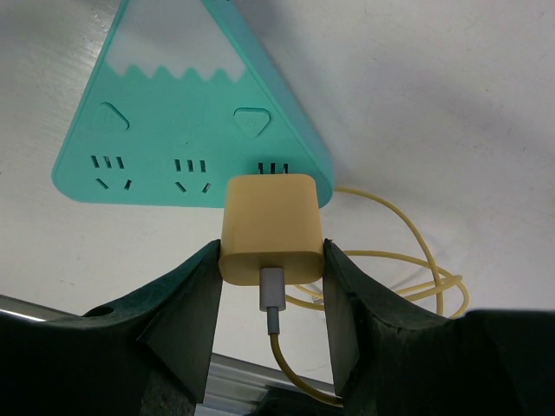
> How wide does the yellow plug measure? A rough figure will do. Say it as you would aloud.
forty millimetres
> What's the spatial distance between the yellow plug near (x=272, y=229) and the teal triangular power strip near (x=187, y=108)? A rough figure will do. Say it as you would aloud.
sixty-seven millimetres
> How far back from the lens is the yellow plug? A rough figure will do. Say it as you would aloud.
one hundred thirty-five millimetres
